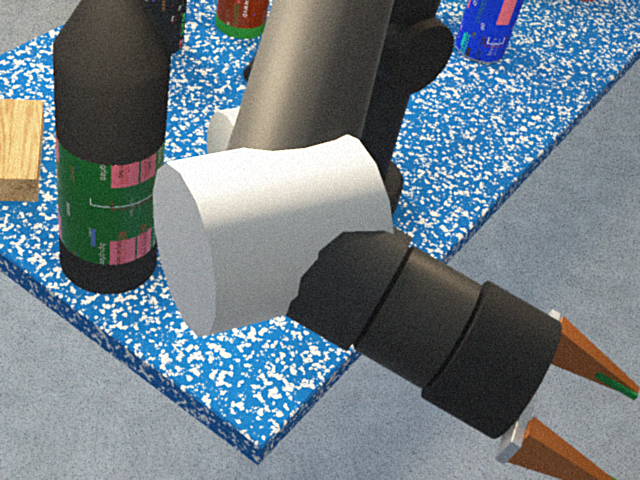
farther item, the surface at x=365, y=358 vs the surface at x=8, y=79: surface at x=365, y=358
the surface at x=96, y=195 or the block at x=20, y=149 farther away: block at x=20, y=149
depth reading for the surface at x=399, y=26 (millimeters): 816
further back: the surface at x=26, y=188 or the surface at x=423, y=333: surface at x=26, y=188
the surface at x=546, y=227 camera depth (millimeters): 2200
